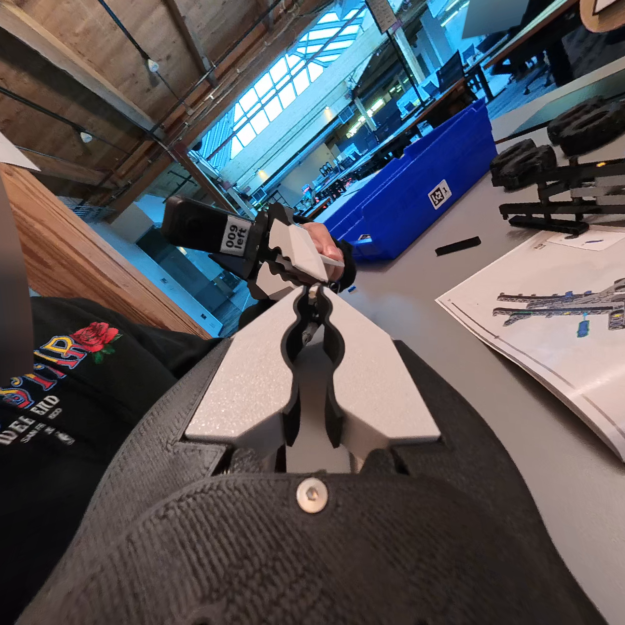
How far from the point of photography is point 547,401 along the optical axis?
146mm

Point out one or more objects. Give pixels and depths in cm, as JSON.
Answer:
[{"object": "lego model", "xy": [571, 182], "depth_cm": 21.2}, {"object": "thin grey pin", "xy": [313, 295], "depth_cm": 13.5}, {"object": "loose black beam", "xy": [457, 245], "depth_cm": 32.5}, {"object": "manual", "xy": [541, 338], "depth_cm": 15.8}, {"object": "blue bin", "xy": [416, 199], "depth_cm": 42.0}, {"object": "tabletop", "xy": [423, 304], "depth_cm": 29.2}]

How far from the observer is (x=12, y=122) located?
270.8 cm

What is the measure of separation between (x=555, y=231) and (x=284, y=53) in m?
5.784

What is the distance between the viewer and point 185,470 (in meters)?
0.057

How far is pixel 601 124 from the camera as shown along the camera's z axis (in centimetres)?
28.3

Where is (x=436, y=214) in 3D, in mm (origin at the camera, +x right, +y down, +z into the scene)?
(208, -165, 441)

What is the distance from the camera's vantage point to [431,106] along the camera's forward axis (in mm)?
2471

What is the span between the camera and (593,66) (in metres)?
1.719

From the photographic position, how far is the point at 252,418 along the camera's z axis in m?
0.067

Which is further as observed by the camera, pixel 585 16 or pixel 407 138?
pixel 407 138

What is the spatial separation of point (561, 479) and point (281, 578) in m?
0.147

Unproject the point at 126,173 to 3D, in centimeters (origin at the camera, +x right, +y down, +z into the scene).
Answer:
(-308.0, -229.5, 433.4)

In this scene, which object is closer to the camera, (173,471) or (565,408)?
(173,471)

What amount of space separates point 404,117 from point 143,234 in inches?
189.90

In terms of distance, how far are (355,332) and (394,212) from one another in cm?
37.1

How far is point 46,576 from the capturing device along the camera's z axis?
162mm
